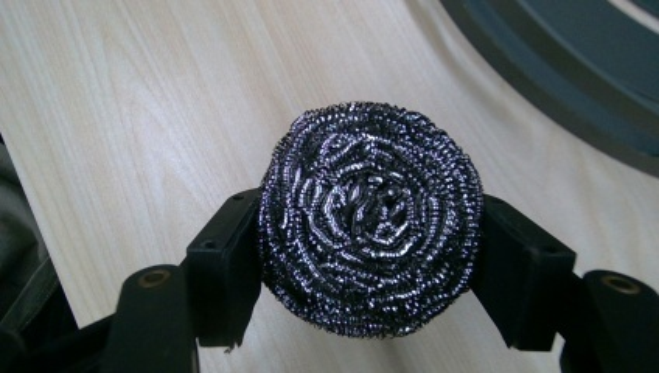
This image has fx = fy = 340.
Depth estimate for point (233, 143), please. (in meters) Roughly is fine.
around 0.17 m

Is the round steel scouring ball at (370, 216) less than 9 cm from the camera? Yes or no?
yes

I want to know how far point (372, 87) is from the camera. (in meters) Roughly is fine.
around 0.17 m

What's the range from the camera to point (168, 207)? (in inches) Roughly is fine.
around 7 in

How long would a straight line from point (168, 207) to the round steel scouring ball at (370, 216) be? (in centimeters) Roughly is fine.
around 13 cm

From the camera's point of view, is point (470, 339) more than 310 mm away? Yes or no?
no

